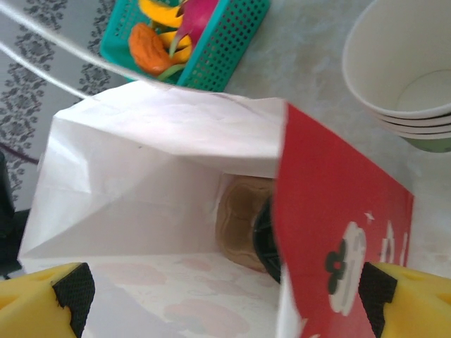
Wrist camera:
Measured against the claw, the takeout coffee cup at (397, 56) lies right.
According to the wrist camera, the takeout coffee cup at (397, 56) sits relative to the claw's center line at 61 mm up.
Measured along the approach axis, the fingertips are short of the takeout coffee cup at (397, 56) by 154 mm.
